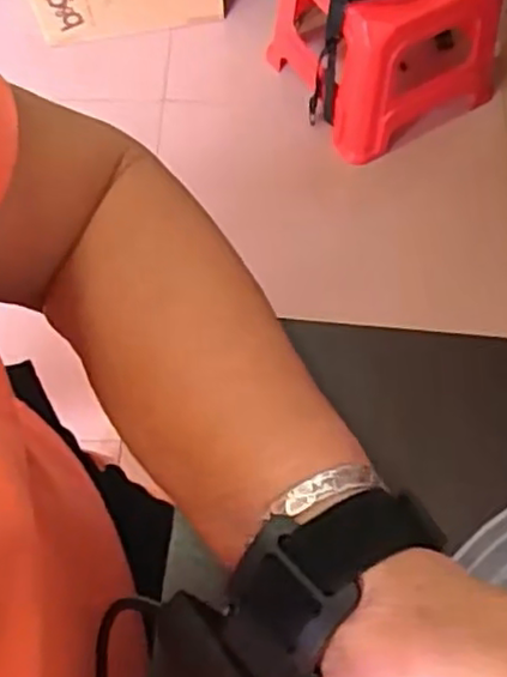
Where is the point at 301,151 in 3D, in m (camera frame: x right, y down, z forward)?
(0.086, -0.333, 1.338)

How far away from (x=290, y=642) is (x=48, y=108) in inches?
9.22

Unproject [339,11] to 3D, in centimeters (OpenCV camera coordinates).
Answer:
(12.7, -48.0, 107.7)

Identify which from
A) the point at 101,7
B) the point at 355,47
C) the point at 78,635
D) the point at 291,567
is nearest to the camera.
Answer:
the point at 291,567

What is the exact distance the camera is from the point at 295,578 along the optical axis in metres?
0.241

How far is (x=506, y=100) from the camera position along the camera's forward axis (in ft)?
4.360

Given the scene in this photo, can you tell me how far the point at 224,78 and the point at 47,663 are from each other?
1.213 meters

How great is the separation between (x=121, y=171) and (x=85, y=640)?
0.682 ft

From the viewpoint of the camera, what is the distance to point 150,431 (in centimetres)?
29.7

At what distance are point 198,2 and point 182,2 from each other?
30 millimetres

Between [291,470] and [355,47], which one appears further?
[355,47]

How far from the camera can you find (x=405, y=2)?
3.403 feet

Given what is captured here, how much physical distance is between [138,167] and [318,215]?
1.118 m

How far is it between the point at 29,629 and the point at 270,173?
1167mm

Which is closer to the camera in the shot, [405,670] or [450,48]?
[405,670]

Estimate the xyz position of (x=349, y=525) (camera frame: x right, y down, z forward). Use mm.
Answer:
(30, 56, 246)

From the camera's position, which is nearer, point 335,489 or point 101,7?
point 335,489

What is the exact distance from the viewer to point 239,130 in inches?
52.38

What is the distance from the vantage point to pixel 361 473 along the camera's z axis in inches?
10.25

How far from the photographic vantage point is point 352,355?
0.367 metres

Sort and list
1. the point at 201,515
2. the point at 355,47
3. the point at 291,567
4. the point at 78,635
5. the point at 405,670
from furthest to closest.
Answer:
the point at 355,47 > the point at 78,635 > the point at 201,515 > the point at 291,567 > the point at 405,670

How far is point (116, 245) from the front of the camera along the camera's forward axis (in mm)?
310

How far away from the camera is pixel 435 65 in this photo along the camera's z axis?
1399mm
